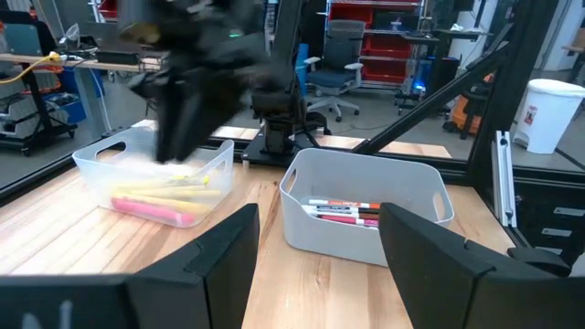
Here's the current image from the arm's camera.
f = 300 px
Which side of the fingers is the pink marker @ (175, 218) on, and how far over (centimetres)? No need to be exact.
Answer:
left 17
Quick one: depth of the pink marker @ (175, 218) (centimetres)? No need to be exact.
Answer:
39
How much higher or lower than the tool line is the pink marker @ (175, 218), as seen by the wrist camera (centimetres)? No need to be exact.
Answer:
down 14
